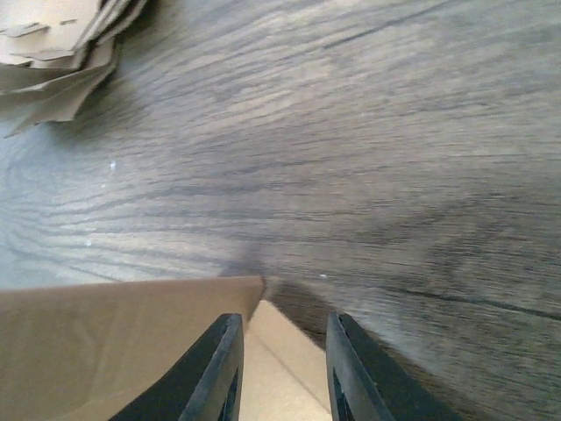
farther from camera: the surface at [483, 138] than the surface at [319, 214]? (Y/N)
N
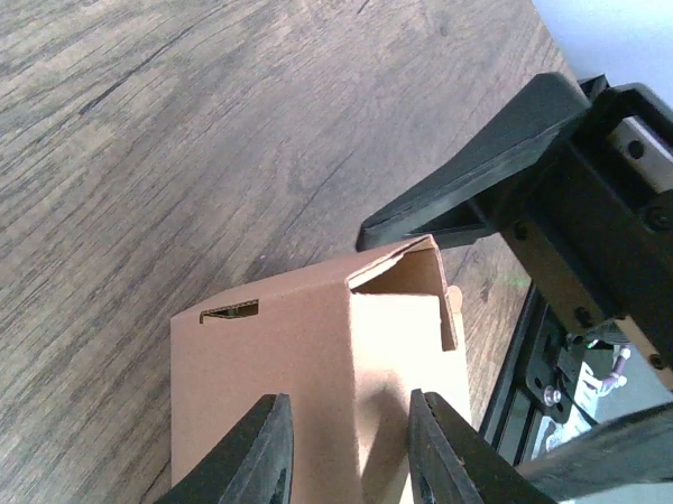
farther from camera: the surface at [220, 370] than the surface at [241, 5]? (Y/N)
N
